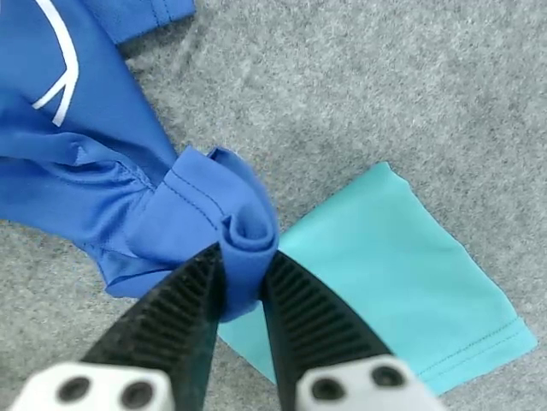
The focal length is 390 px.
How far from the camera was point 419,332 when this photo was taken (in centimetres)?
25.9

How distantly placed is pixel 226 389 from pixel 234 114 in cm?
19.2

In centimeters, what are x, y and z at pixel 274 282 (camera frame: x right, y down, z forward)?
(0.2, 2.4, 11.4)

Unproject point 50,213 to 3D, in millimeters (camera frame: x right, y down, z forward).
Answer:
(-110, 6, 196)

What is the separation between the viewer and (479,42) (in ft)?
0.73

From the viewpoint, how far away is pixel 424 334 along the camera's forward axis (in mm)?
259

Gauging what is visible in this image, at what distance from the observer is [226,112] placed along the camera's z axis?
21.3 centimetres

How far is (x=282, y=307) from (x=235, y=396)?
212mm

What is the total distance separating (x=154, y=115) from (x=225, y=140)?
0.04 m

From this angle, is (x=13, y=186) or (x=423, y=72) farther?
(x=423, y=72)

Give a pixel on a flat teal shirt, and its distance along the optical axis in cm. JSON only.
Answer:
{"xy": [384, 266], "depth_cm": 24.2}

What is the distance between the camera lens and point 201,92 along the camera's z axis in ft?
0.68

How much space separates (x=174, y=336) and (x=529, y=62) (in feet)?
0.83

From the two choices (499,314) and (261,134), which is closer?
(261,134)

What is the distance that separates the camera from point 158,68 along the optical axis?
0.20m

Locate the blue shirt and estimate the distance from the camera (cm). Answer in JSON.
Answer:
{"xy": [102, 197], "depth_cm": 19.5}

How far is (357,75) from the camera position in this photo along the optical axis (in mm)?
218

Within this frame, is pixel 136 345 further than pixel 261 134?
No

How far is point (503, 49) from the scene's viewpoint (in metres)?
0.23
